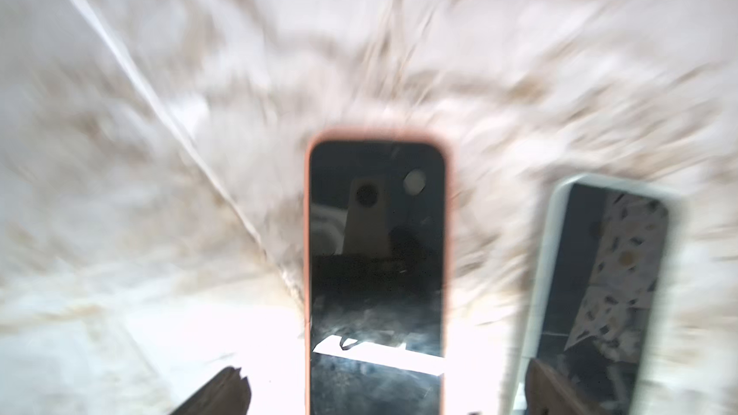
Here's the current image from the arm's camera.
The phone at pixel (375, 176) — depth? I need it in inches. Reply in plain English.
I'd estimate 5.6 inches.
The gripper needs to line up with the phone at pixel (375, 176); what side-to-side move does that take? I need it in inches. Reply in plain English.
That's 0.2 inches left.
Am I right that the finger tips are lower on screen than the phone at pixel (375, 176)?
Yes.
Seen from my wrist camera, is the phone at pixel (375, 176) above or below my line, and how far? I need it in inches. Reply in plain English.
Jog 1.6 inches up.
